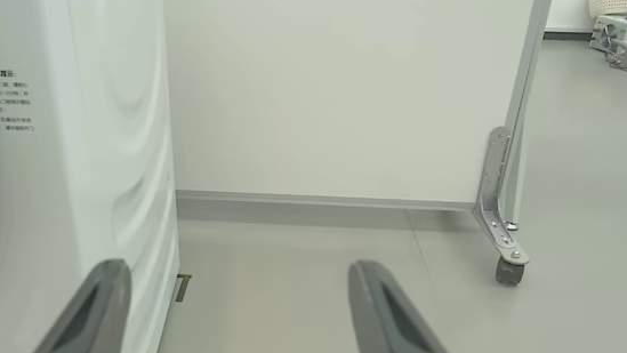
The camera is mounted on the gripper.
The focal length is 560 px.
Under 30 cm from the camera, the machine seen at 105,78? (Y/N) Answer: N.
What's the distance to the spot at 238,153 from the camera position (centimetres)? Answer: Approx. 107 cm.
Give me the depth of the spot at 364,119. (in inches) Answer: Approx. 42 in.
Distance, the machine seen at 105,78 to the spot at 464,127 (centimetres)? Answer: Approx. 71 cm.
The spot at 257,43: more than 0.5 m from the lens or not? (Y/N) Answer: Y.
